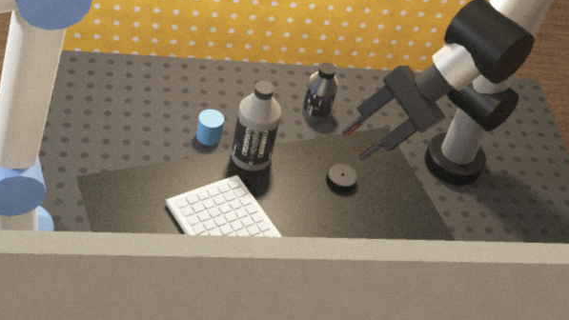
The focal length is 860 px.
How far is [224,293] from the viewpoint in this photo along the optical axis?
659mm

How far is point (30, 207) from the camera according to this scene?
1.17 meters

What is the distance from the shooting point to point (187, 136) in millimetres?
1481

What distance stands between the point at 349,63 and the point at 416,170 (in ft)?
1.66

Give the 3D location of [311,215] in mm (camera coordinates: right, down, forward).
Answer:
(43, 91, 1406)

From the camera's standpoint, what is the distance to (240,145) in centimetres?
142.0

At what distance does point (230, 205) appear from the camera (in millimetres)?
1373

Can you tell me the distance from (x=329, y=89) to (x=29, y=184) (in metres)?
0.57

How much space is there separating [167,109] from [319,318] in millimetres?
880

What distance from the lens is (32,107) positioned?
1054mm

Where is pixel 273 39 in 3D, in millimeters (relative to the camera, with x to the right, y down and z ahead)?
(-25, -263, 1884)

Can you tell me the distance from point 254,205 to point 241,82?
30.6 cm

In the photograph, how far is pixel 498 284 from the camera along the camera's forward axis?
686 millimetres

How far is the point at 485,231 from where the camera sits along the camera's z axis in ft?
4.74

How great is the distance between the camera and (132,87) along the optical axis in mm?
1542

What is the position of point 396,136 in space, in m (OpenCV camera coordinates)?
(0.156, -0.032, 1.193)

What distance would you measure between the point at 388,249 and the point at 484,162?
900 millimetres
